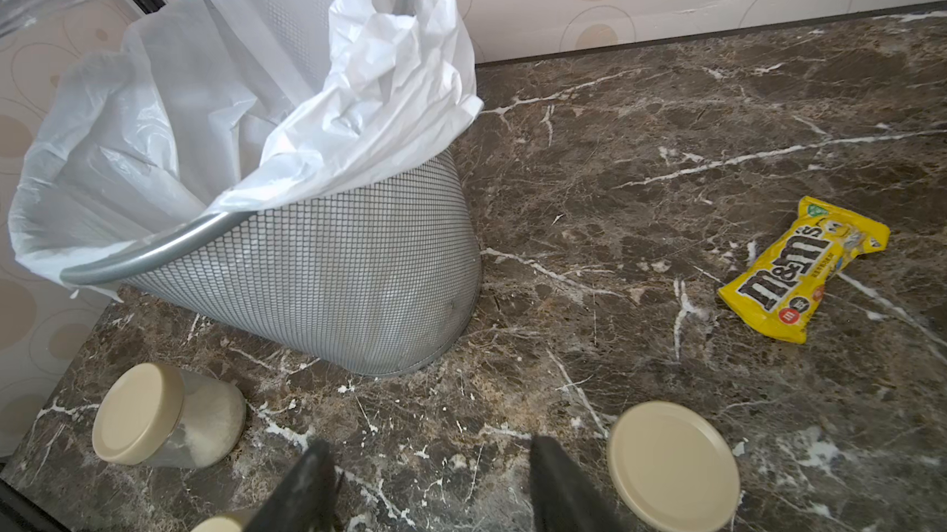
How far forward along the gripper's axis does the loose beige lid located at (673, 468) sit relative to the gripper's fingertips? Reply in plain English.

Still 0.112 m.

How far above or below the gripper's pointing line does the loose beige lid located at (673, 468) sit in the in-hand camera? Reply in plain English.

It's 0.165 m down.

State whether the loose beige lid located at (673, 468) appears left or right of the gripper. Reply in plain English.

I'd say right.

